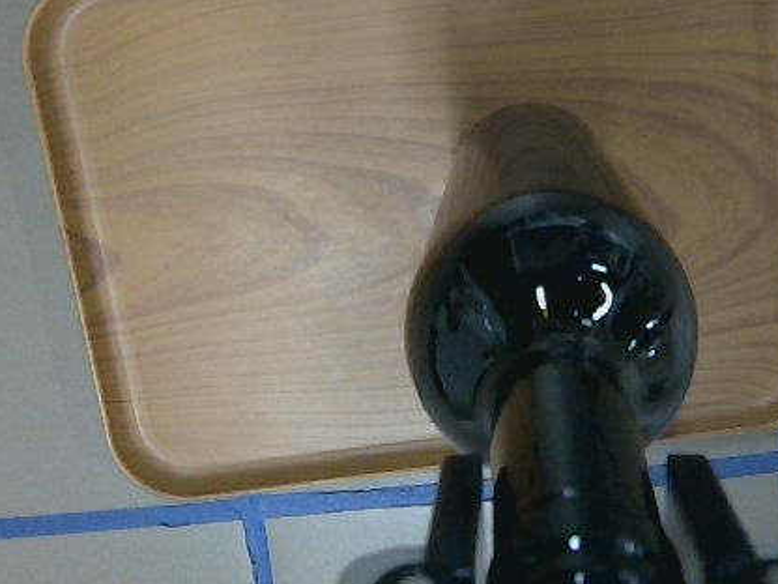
Question: How does the arm need to move the fingertips, in the gripper frame, to reach the wooden tray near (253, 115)? Measure in centimeters. Format: JSON Count right and down and forward as positive.
Answer: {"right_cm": -11.6, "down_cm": -7.0, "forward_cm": 20.2}

